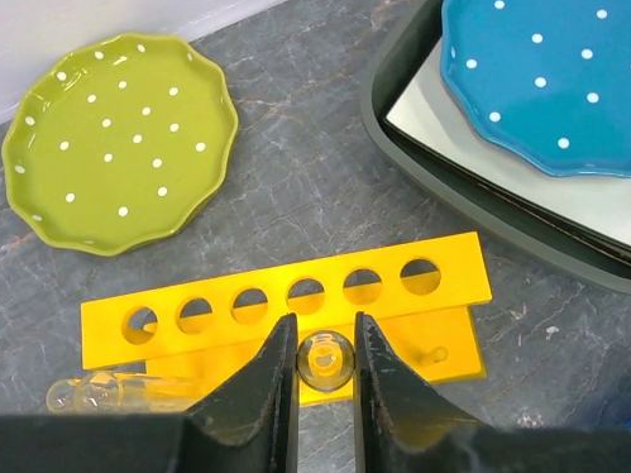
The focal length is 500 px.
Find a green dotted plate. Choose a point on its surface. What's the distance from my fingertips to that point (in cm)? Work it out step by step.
Where the fingertips would meet: pixel (330, 328), depth ~ 14.9 cm
Green dotted plate: pixel (119, 138), depth ~ 40.7 cm
Forward = object depth - fingertip depth = 40.7 - 14.9 = 25.8 cm
Right of the fingertips ~ -17.8 cm
Down from the fingertips ~ -12.4 cm
Distance = sqrt(forward**2 + right**2 + down**2) = sqrt(25.8**2 + (-17.8)**2 + (-12.4)**2) = 33.7 cm
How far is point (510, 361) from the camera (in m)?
0.338
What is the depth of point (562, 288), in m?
0.347
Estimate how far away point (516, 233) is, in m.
0.297
